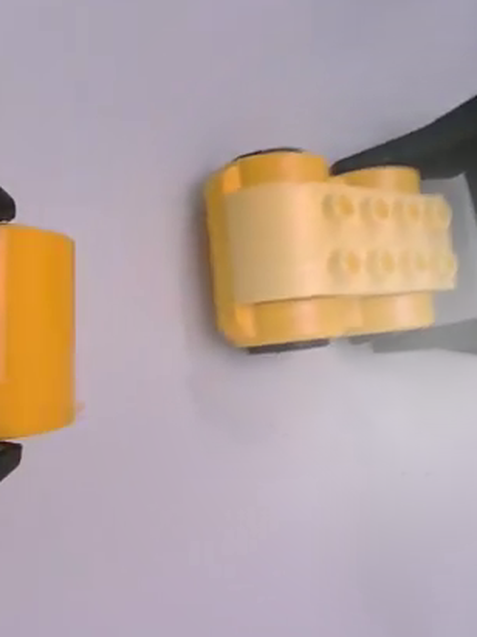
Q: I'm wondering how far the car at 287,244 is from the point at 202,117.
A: About 5.9 cm, straight-line.
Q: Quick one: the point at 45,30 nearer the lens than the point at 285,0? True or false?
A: True
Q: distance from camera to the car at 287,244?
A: Its depth is about 17.5 cm.
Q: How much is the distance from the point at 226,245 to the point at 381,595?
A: Best guess: 15.2 cm.
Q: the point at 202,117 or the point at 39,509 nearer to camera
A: The point at 39,509, by the look of it.
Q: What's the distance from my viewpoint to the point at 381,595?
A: Maybe 23.6 cm.
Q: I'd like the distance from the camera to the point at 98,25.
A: 18.1 cm, roughly.
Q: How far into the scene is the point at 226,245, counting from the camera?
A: I'd say 18.4 cm.
